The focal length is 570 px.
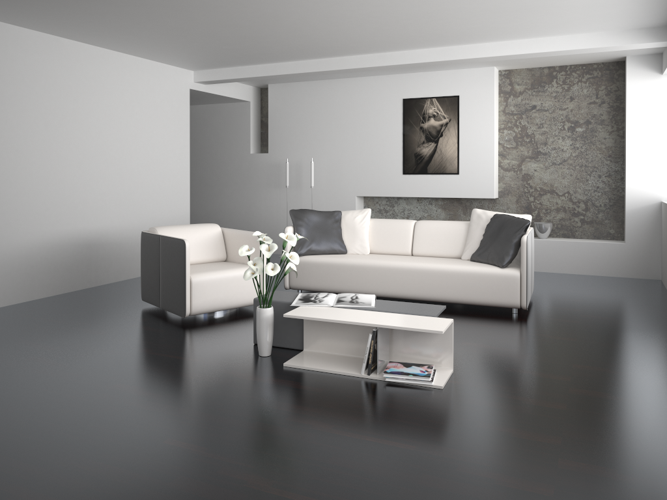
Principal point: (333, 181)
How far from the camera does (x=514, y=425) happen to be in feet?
8.69

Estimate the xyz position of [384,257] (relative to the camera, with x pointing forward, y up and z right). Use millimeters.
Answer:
(5431, -723, 484)

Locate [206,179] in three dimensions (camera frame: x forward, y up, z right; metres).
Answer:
(8.94, 0.03, -1.97)

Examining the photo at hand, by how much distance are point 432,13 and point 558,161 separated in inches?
126

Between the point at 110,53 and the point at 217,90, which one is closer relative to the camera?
the point at 110,53

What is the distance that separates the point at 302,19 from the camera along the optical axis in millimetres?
4953

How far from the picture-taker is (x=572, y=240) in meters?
6.78

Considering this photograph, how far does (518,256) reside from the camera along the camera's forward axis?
5.13m

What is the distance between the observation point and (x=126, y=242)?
6.35m

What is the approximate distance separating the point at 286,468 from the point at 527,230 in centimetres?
355

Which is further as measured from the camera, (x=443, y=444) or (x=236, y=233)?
(x=236, y=233)

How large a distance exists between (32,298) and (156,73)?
2.86 metres

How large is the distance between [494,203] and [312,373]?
465 cm

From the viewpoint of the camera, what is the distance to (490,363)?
3521mm

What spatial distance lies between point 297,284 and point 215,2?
2.65 metres

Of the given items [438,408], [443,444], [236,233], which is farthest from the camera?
[236,233]

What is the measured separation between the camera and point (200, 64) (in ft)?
22.8

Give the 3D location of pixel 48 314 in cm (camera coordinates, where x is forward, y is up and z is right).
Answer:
(476, -111, -236)

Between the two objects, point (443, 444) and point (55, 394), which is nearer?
point (443, 444)

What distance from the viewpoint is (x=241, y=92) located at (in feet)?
27.5

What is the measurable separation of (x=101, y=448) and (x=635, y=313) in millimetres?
4234

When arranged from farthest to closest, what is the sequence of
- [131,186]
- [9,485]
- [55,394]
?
1. [131,186]
2. [55,394]
3. [9,485]

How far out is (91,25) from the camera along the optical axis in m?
5.12
